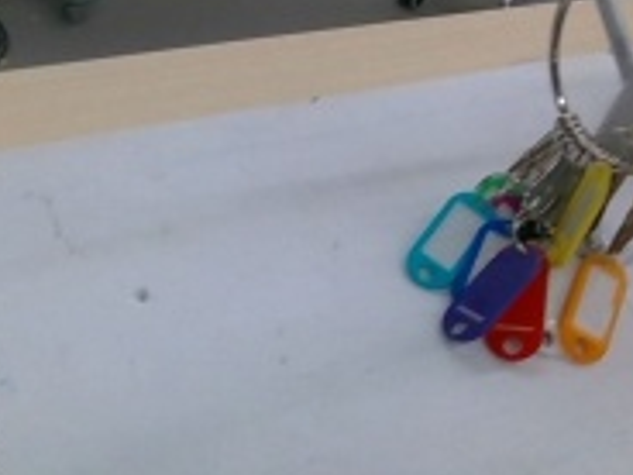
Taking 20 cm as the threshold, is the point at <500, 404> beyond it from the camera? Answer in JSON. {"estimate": true}
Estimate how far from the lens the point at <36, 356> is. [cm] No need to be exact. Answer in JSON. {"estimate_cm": 25}
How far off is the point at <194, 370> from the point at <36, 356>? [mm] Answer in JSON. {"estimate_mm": 56}
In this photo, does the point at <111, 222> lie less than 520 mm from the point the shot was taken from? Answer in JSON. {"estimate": true}
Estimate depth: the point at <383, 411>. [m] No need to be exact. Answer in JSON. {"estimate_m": 0.27}
